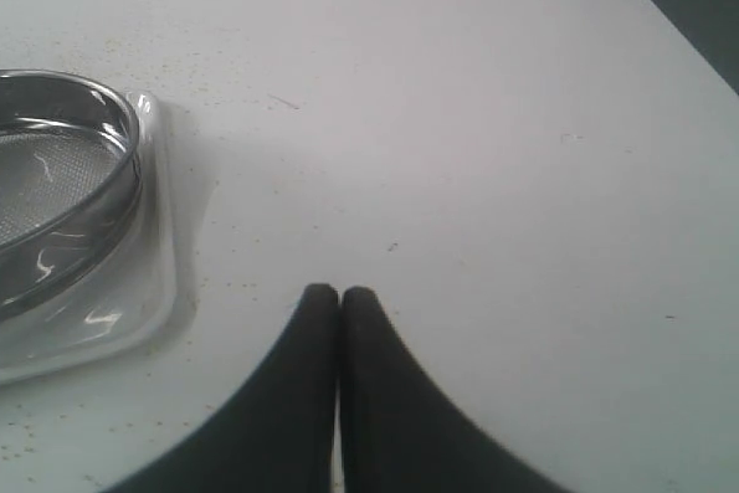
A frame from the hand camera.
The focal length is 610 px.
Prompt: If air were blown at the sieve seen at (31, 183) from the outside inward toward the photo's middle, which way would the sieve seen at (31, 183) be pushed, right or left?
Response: right

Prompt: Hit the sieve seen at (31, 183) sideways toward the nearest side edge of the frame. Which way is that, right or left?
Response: left

